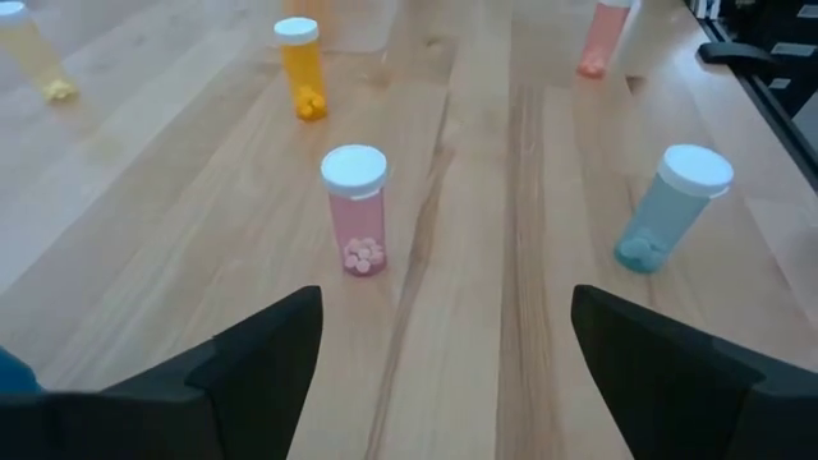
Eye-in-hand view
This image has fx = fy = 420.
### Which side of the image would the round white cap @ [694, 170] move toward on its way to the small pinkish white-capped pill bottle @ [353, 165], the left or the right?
Left.

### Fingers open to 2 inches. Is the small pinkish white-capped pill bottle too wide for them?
No.

